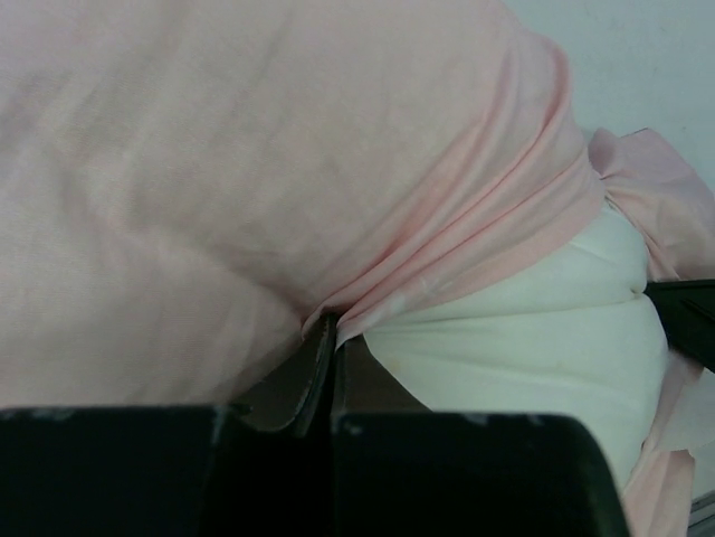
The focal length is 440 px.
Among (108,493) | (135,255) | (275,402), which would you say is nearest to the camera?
(108,493)

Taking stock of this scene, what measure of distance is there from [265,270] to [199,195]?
3.6 centimetres

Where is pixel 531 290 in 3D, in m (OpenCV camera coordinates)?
(0.079, 0.009, 0.194)

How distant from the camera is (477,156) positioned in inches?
7.03

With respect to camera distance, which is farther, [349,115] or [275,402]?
[349,115]

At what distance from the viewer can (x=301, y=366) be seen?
0.098 meters

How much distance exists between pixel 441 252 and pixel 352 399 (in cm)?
10.6

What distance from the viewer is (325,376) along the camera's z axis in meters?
0.096

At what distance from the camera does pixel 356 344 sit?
0.115 metres

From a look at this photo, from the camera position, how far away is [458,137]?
176mm

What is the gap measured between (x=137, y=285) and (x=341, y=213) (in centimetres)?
7.6

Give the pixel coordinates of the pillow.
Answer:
(524, 336)

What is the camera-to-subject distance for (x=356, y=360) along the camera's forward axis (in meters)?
0.101

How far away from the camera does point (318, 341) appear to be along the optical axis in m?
0.116

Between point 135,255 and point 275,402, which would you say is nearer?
point 275,402

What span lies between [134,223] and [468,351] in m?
0.136

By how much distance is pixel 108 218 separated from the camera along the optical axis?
0.151m

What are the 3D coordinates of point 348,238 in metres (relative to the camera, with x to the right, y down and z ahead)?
(-0.002, -0.012, 0.168)

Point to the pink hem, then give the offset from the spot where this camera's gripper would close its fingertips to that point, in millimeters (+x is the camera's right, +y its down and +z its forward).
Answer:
(447,257), offset (43, -22, 26)
